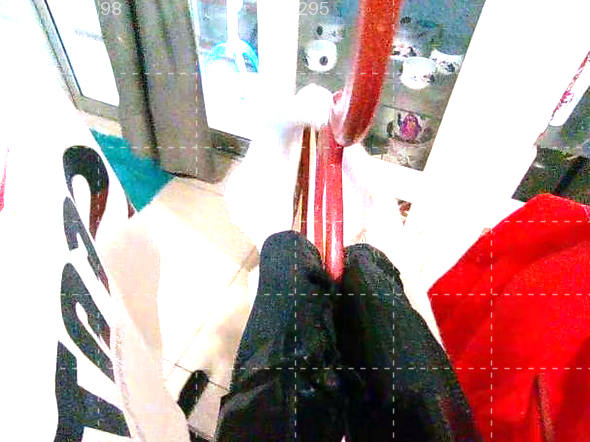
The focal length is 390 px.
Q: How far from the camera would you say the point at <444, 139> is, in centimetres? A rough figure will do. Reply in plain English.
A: The point at <444, 139> is at a depth of 60 centimetres.
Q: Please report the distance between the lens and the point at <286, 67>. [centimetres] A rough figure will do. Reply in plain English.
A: From the viewpoint of this photo, the point at <286, 67> is 63 centimetres away.
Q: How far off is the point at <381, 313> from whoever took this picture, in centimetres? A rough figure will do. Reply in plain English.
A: The range from the camera to the point at <381, 313> is 7 centimetres.
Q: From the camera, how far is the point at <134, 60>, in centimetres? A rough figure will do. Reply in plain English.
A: The point at <134, 60> sits 100 centimetres from the camera.
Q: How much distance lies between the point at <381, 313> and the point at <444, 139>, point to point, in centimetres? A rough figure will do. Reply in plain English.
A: A string stretched from the point at <381, 313> to the point at <444, 139> would measure 59 centimetres.
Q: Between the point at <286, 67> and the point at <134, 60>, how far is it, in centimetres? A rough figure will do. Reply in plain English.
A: A string stretched from the point at <134, 60> to the point at <286, 67> would measure 57 centimetres.
